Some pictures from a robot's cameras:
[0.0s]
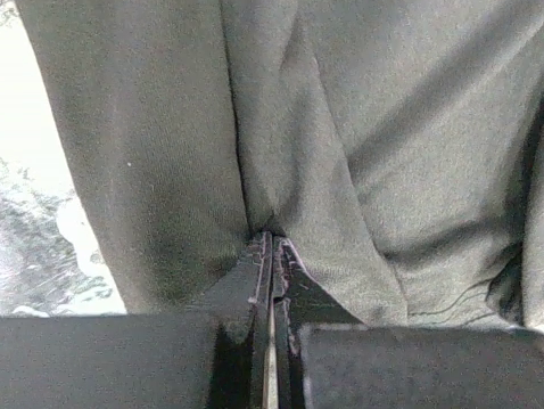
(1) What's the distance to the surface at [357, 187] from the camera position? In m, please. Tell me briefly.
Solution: It's about 0.145 meters away.
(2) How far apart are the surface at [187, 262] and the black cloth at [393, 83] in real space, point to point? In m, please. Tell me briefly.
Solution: Roughly 0.083 meters in a straight line.
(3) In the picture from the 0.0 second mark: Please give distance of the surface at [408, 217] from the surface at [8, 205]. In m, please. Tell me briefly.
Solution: My estimate is 0.128 meters.
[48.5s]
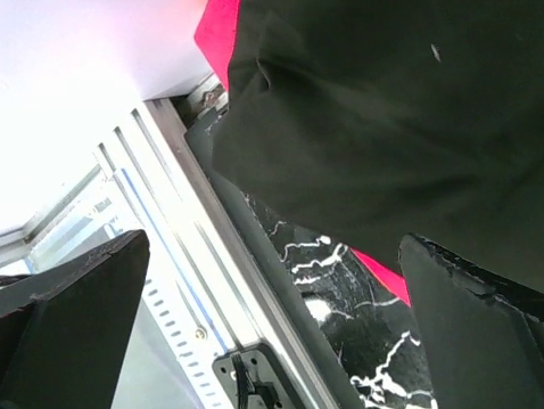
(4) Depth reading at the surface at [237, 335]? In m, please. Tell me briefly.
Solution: Close to 0.373 meters.
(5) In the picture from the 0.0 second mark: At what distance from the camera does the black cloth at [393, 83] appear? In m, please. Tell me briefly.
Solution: 0.129 meters from the camera.
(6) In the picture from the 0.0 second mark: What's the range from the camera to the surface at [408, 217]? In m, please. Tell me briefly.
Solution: 0.158 meters from the camera.
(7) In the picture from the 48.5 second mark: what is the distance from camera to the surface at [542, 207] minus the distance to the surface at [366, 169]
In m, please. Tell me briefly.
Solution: That's about -0.030 meters.
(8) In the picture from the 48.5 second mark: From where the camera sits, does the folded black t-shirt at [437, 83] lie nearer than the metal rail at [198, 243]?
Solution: Yes.
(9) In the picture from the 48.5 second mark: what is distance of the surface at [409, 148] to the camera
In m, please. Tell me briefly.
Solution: About 0.161 meters.
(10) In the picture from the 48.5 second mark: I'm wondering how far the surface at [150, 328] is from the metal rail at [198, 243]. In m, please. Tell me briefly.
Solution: It's about 0.128 meters.
